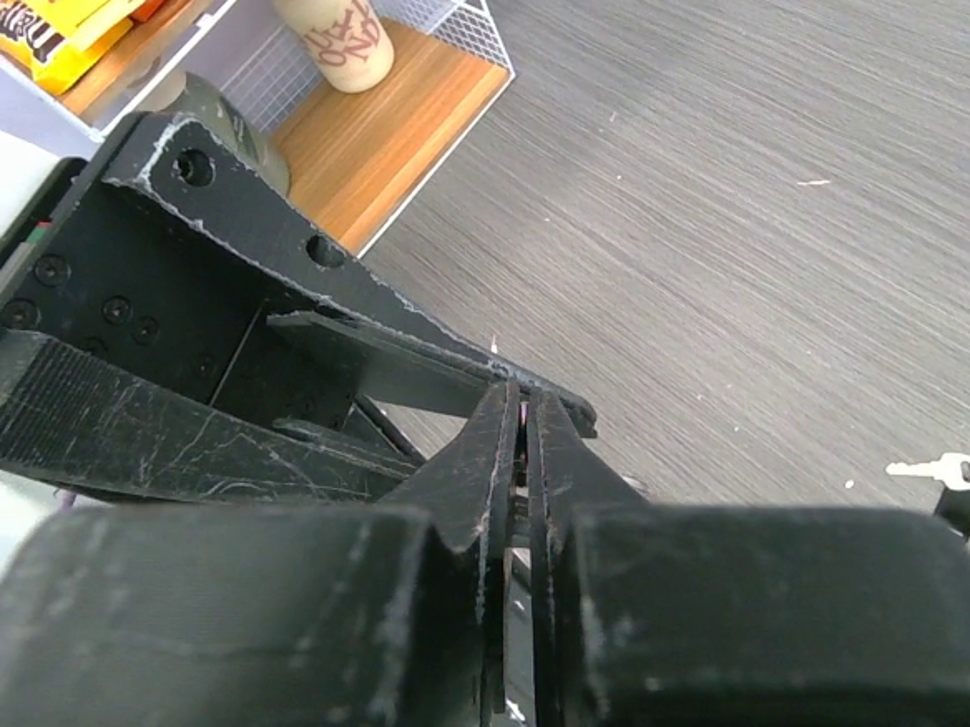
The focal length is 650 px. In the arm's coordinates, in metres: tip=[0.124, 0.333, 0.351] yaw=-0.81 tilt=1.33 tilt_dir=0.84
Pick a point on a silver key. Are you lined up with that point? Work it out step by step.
Silver key: at (957, 470)
Going straight down, the gripper lands at: (663, 557)
Error right in the picture ≈ 0.192 m
Error up in the picture ≈ 0.049 m
Picture right, in the arm's axes = (cos(yaw), sin(yaw)) = (cos(-0.81), sin(-0.81)) = (0.689, -0.724)
Picture up, in the arm's axes = (-sin(yaw), cos(yaw)) = (0.724, 0.689)
Move = error right × picture right + error up × picture up = 0.192 × (0.689, -0.724) + 0.049 × (0.724, 0.689) = (0.168, -0.105) m
New position = tip + move = (0.124, 0.333) + (0.168, -0.105) = (0.292, 0.228) m
Distance to move = √(0.168² + (-0.105)²) = 0.198 m
Lined up (within 0.02 m)? 0.198 ≥ 0.02, so no
